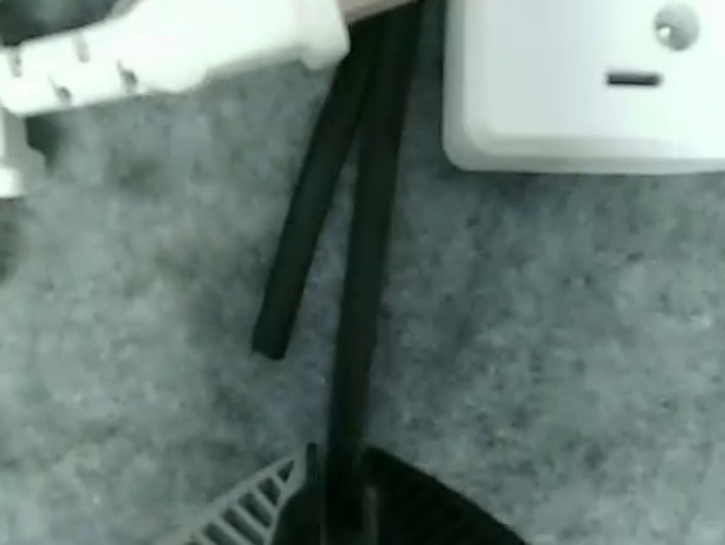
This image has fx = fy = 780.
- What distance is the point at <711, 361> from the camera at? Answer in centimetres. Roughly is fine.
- 12 cm
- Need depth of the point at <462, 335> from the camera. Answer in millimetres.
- 117 mm
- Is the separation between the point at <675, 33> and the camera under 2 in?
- nope
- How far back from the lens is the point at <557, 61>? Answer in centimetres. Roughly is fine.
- 9 cm
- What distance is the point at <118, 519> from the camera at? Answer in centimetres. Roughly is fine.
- 12 cm
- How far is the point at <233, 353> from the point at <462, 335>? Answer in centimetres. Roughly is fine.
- 3 cm
